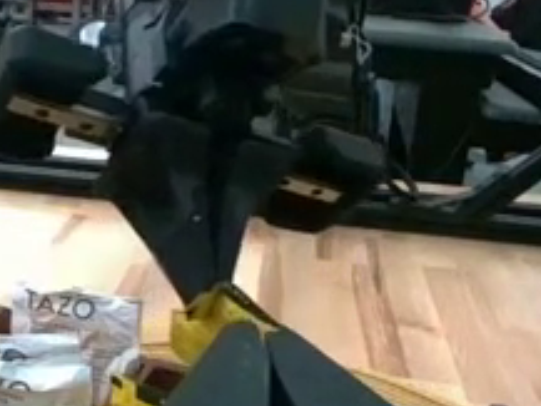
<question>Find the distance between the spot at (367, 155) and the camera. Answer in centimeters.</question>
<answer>40.2 cm</answer>
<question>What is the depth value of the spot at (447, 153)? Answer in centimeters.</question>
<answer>183.3 cm</answer>
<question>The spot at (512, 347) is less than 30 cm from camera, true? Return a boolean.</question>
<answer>false</answer>
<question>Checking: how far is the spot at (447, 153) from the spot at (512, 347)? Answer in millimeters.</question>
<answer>1157 mm</answer>
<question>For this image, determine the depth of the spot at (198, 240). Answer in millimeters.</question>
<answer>325 mm</answer>
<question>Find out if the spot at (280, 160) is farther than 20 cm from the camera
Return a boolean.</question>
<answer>true</answer>
